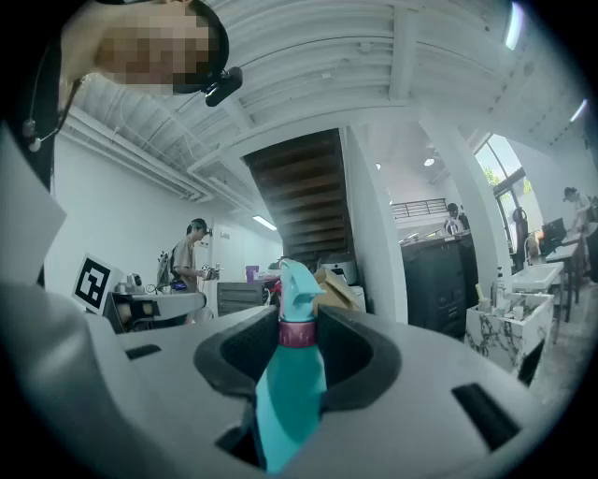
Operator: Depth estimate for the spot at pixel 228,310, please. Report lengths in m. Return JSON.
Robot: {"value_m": 1.08}
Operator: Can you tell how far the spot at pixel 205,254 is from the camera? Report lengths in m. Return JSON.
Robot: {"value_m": 2.48}
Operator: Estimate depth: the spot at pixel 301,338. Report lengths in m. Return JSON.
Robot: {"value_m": 0.09}
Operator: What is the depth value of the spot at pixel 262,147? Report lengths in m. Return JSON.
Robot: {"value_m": 1.47}
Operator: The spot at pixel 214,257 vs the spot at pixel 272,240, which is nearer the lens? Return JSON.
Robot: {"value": "spot at pixel 214,257"}
